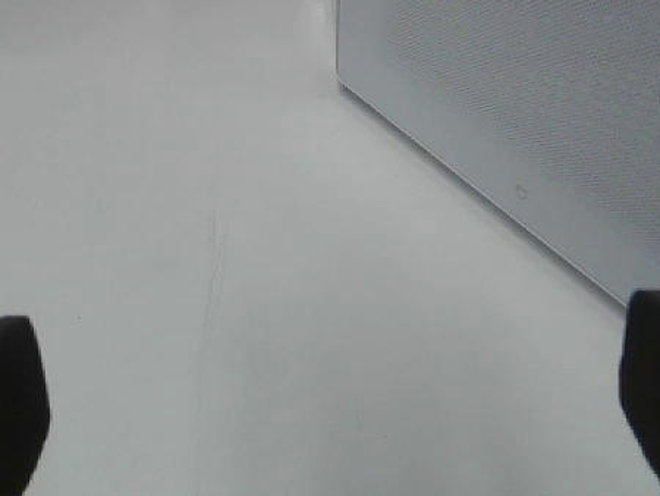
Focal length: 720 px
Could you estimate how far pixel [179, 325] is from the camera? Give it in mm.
427 millimetres.

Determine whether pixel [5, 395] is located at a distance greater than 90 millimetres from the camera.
Yes.

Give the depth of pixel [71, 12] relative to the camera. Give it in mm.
601 millimetres.

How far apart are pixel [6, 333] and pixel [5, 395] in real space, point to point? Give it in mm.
9 millimetres.

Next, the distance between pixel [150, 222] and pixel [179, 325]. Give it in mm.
81 millimetres.

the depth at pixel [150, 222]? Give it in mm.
471 millimetres.

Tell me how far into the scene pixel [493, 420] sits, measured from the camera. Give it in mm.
394 millimetres.

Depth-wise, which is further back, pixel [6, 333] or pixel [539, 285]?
Pixel [539, 285].

